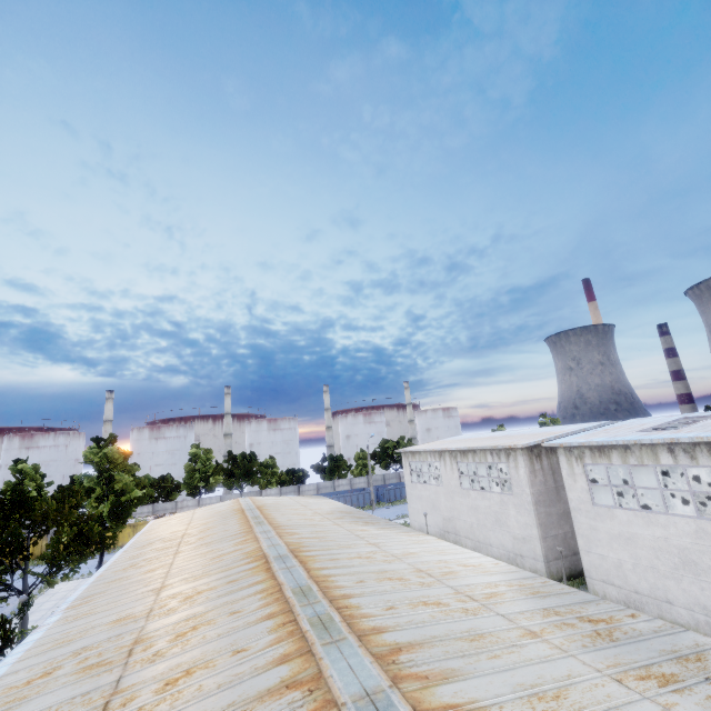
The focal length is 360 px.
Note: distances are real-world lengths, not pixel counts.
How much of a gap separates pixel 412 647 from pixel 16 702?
7.19 meters

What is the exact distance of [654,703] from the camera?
471 centimetres

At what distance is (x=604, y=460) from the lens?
57.9ft

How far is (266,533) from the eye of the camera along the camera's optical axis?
15117 mm

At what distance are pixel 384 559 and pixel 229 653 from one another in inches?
235

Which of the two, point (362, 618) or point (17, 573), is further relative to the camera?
point (17, 573)

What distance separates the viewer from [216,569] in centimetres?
1161

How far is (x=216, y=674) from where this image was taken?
19.5 ft

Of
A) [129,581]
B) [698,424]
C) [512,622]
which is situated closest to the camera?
[512,622]

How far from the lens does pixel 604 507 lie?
1772cm

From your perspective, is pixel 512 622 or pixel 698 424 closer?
pixel 512 622

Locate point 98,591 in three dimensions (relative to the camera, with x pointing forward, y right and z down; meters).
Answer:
(11.91, -8.62, 7.91)

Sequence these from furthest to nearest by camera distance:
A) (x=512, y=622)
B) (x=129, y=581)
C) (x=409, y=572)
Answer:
(x=129, y=581) → (x=409, y=572) → (x=512, y=622)

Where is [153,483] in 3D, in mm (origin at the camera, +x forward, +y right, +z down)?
(54500, -30912, 19671)

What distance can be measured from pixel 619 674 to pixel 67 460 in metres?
93.4

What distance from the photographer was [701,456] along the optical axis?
14.1 m

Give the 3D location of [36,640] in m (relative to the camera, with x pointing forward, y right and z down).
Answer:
(8.96, -8.05, 7.18)

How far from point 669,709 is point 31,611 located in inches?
1410

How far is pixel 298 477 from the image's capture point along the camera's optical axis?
195 feet

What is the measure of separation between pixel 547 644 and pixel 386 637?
2798 mm

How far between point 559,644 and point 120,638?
30.2 feet

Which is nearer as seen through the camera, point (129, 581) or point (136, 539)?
point (129, 581)

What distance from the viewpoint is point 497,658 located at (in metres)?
5.74
